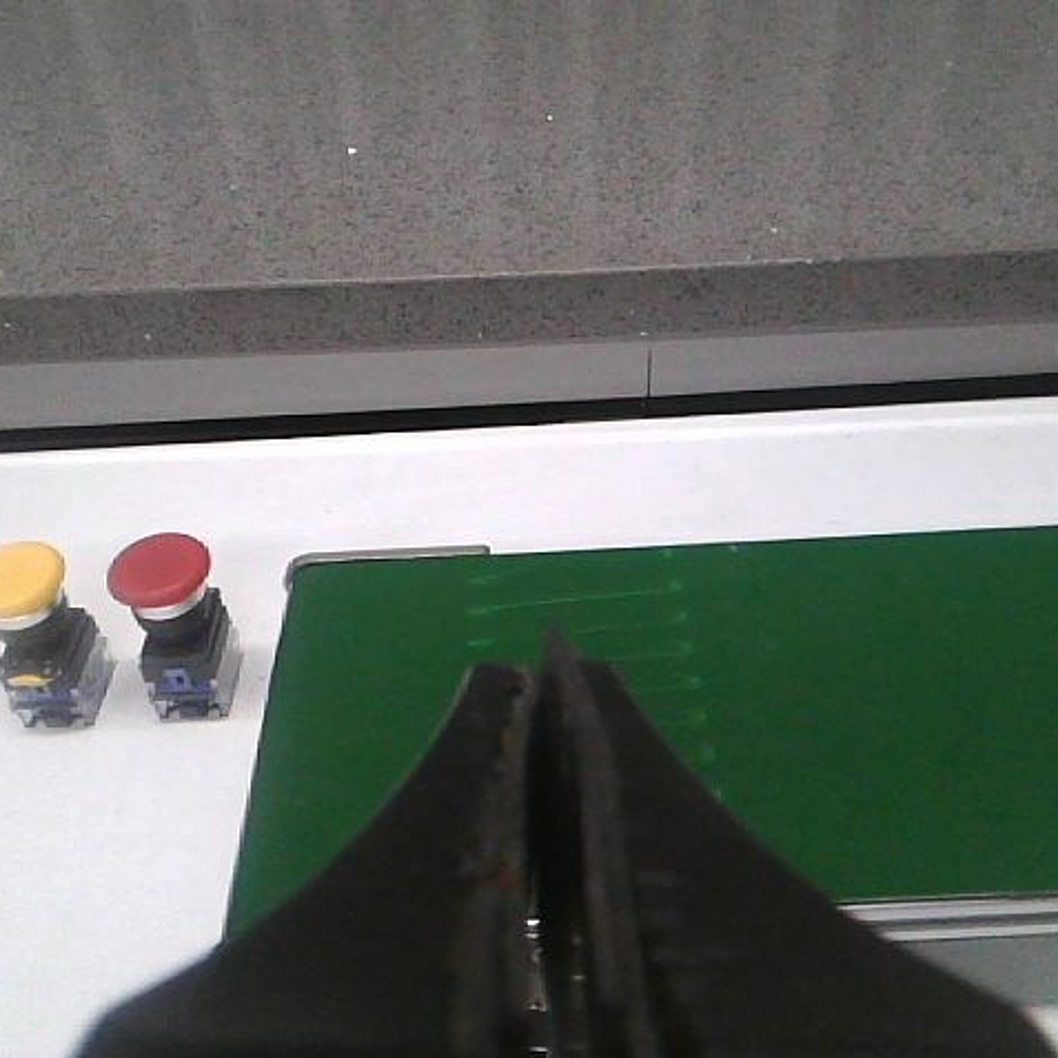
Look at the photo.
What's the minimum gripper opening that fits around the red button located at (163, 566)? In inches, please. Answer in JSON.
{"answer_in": 1.5}
